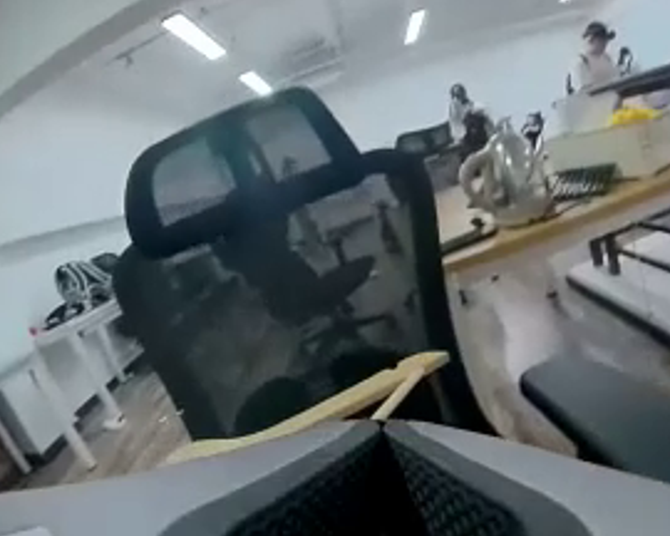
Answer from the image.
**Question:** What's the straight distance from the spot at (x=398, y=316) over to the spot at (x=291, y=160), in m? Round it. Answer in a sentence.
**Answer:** The actual distance between the spot at (x=398, y=316) and the spot at (x=291, y=160) is close to 0.28 metres.

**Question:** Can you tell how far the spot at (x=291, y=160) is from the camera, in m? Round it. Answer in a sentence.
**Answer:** The range from the camera to the spot at (x=291, y=160) is 0.53 metres.

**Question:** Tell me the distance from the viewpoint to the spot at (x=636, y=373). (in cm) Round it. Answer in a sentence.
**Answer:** The spot at (x=636, y=373) has a depth from the camera of 110 centimetres.

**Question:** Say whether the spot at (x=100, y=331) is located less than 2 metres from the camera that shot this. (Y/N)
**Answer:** N

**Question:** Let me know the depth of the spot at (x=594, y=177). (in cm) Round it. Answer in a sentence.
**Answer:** The spot at (x=594, y=177) is at a depth of 80 centimetres.

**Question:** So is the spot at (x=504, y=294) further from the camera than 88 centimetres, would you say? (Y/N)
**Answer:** Y

